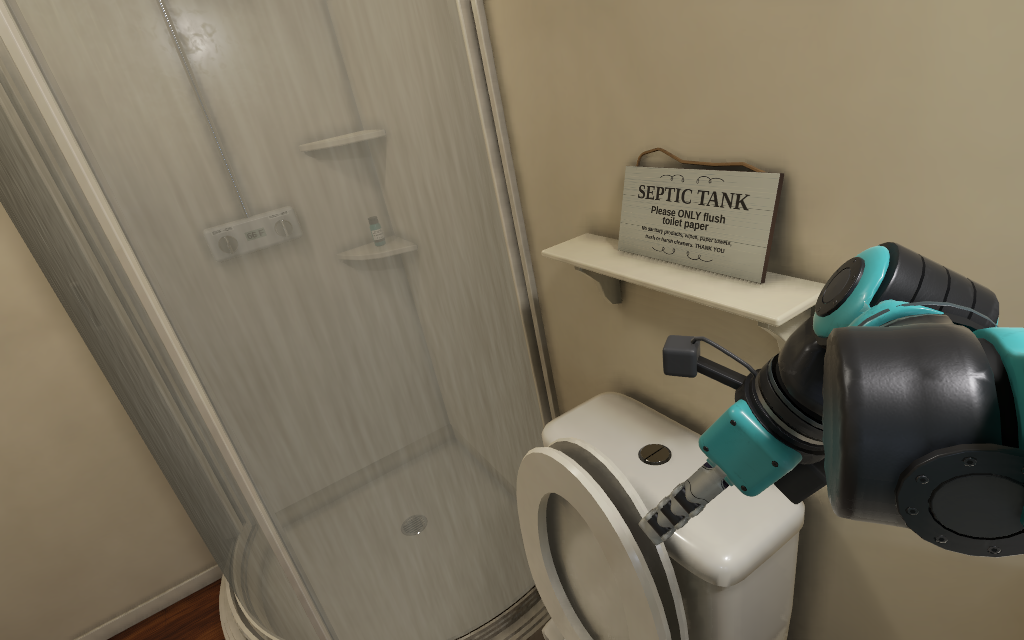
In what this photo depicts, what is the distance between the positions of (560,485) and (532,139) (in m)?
0.592

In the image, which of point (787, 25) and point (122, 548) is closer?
point (787, 25)

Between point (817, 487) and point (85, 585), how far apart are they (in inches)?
83.38

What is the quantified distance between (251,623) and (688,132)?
1.595 meters

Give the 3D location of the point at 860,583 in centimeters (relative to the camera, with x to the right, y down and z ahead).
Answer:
(45.9, 34.7, 70.3)

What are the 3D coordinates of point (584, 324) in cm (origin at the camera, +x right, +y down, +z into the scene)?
(14.1, 0.9, 103.9)

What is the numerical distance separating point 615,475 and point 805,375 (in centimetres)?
42.3

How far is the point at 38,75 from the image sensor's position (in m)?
0.737

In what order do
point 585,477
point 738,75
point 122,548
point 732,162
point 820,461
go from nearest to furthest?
point 820,461 < point 738,75 < point 732,162 < point 585,477 < point 122,548

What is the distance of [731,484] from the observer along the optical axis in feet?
1.223

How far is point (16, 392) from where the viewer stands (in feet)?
4.698

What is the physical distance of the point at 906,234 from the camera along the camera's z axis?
19.68 inches

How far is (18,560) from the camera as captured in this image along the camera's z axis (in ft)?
5.043

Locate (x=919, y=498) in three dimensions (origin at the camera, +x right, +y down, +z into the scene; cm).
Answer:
(14.5, 6.3, 19.0)

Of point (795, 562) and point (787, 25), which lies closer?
point (787, 25)

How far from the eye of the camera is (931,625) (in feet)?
2.086

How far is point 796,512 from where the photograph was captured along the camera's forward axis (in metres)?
0.683

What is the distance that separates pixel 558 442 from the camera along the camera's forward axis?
0.810m

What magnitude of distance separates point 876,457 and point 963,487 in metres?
0.025

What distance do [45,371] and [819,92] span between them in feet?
6.104

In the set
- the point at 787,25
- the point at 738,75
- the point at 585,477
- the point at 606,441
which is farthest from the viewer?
the point at 606,441

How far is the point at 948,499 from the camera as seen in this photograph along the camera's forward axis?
186 millimetres

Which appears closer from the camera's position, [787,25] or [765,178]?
[787,25]
